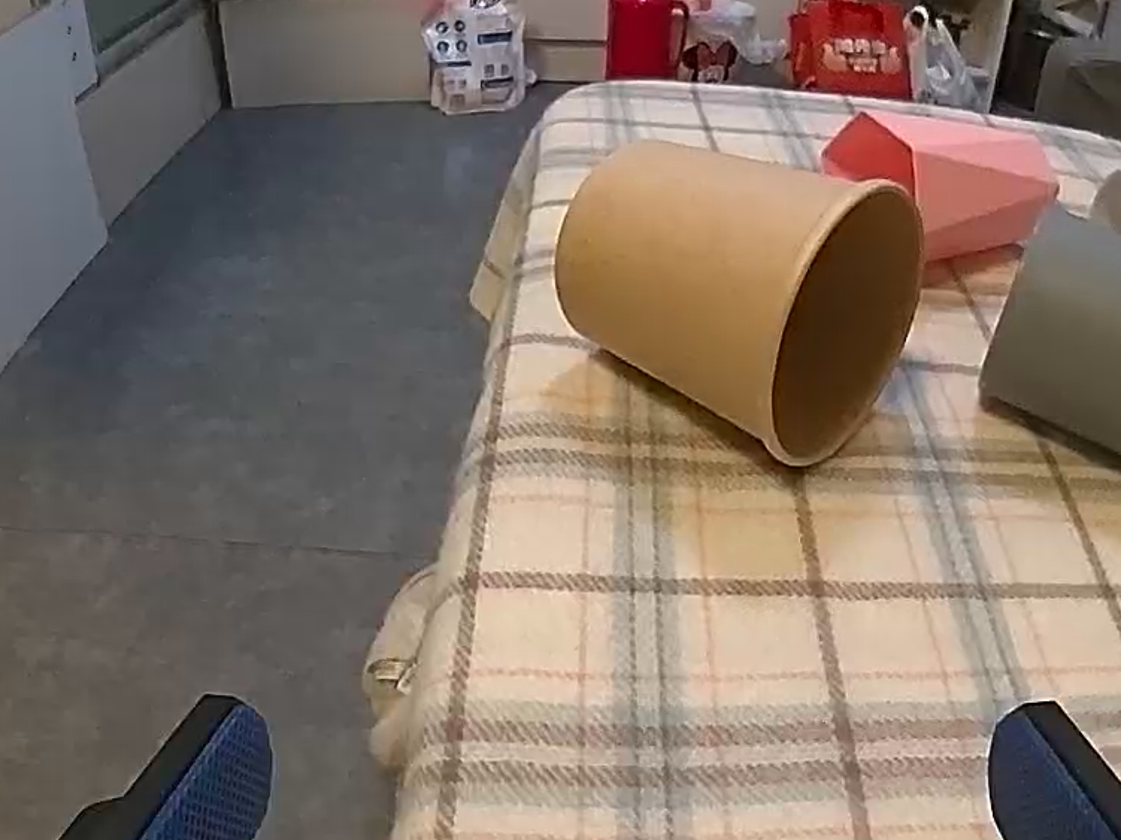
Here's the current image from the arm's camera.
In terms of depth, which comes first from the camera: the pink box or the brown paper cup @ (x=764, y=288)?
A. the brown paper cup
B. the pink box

A

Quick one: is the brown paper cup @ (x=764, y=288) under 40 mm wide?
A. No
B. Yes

A

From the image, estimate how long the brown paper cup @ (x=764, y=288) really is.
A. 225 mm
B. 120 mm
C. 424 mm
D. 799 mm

B

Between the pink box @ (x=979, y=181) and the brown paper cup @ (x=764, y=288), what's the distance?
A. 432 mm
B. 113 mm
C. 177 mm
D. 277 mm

C

